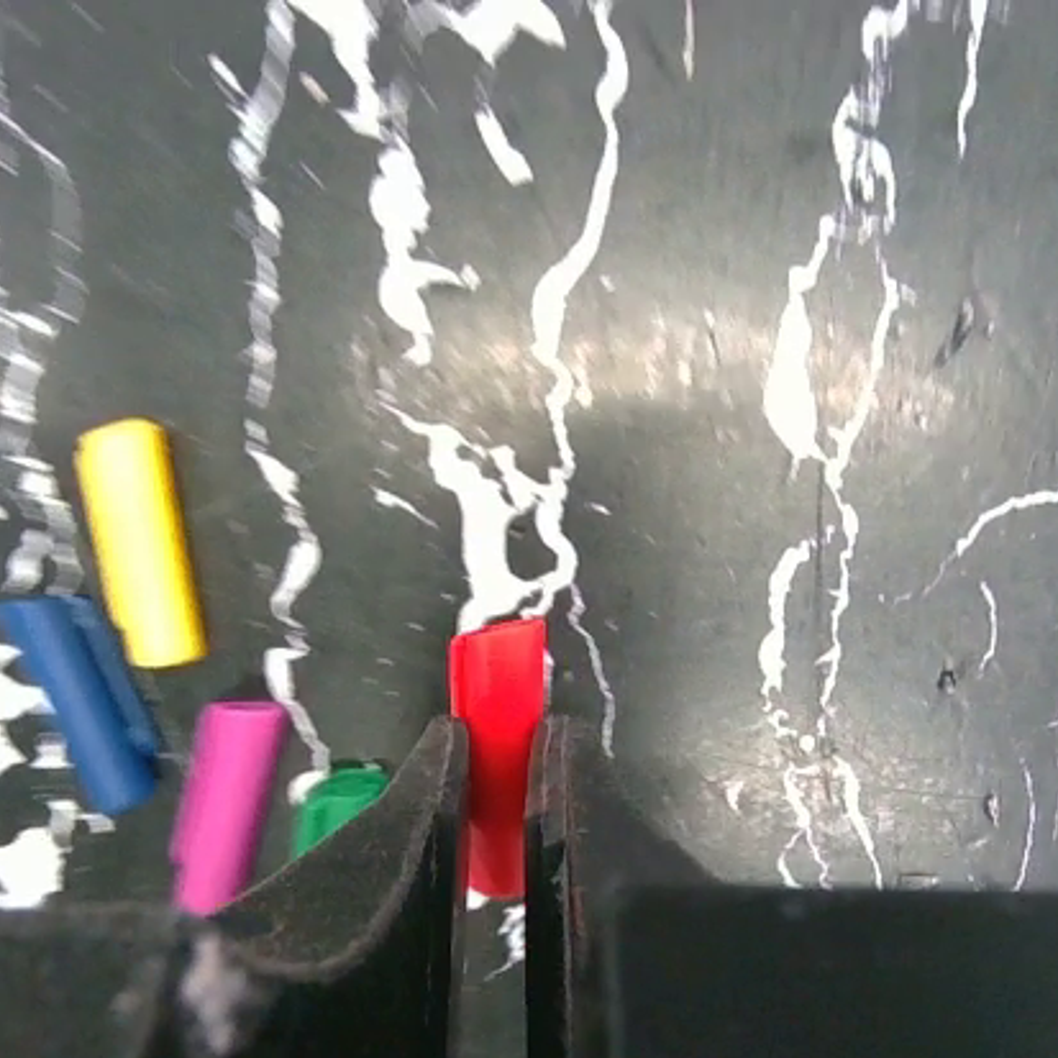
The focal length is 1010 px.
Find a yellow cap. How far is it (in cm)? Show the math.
Pixel: (121, 459)
Edges: (116, 424), (164, 667)
Span in pixels = sqrt((164 - 116)^2 + (667 - 424)^2) = 248 px
True span: about 4.2 cm
Depth = focal length * true span / span in pixels = 1010 * 4.2 / 248 = 17.1 cm
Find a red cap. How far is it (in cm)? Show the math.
Pixel: (498, 664)
Edges: (496, 623), (496, 897)
Span in pixels = 897 - 623 = 274 px
True span: about 3.9 cm
Depth = focal length * true span / span in pixels = 1010 * 3.9 / 274 = 14.4 cm
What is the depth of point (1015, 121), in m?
0.169
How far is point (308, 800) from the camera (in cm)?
18.3
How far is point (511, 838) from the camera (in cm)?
13.7
